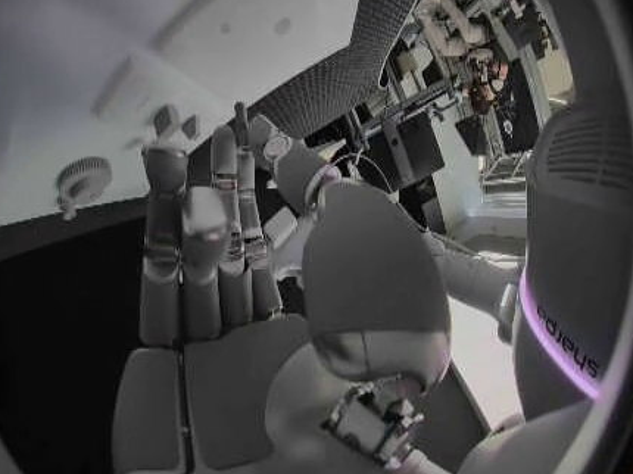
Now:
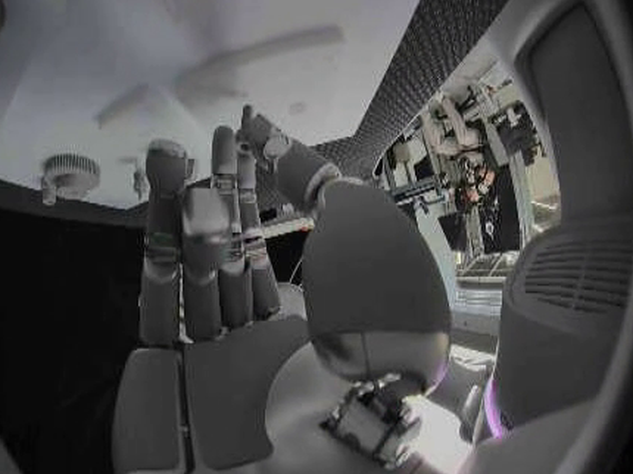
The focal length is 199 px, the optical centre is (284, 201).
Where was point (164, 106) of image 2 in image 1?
[152, 69]
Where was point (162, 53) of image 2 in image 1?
[138, 16]
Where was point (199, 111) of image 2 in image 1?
[186, 62]
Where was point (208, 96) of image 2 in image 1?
[192, 42]
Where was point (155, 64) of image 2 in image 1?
[134, 29]
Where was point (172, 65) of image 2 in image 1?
[151, 24]
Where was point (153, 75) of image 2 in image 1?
[135, 42]
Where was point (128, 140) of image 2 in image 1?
[128, 119]
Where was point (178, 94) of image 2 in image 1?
[164, 52]
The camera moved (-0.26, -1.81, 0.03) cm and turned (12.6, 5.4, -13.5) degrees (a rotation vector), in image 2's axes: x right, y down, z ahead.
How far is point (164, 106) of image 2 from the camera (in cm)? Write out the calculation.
In image 1: (152, 69)
Lens distortion: too large to triangulate
Estimated depth ≈ 12.2 cm
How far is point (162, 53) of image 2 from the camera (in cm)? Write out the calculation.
In image 1: (138, 16)
Lens distortion: too large to triangulate
Estimated depth ≈ 8.5 cm
